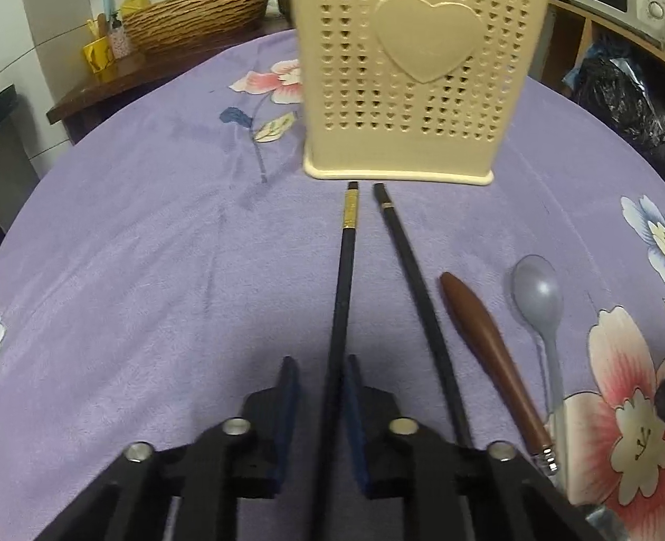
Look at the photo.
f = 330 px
Give the depth of the wooden-handled metal spoon at (x=483, y=336) relative to the camera. (in millimeters)
around 126 mm
Depth to the cream perforated utensil holder at (x=417, y=72), please. (in millimeters)
around 144 mm
How far into the scene is the black chopstick at (x=346, y=257), counting from the camera? (in millimeters)
around 160 mm
please estimate depth for the point at (x=430, y=494)
(in millimeters)
around 53 mm
Which one is farther, camera-wise: the purple floral tablecloth at (x=135, y=273) or the point at (x=443, y=27)?
the purple floral tablecloth at (x=135, y=273)
Not the pixel distance, the real one: how far is the purple floral tablecloth at (x=135, y=273) from the wooden-handled metal spoon at (x=483, y=336)? (in millimeters)
around 178 mm
Checking: how far is the grey plastic spoon at (x=538, y=294) from the black chopstick at (x=346, y=257)? (in millimeters)
around 99 mm
From where this photo was taken, how far away is the point at (x=91, y=75)? (in millimeters)
around 619 mm
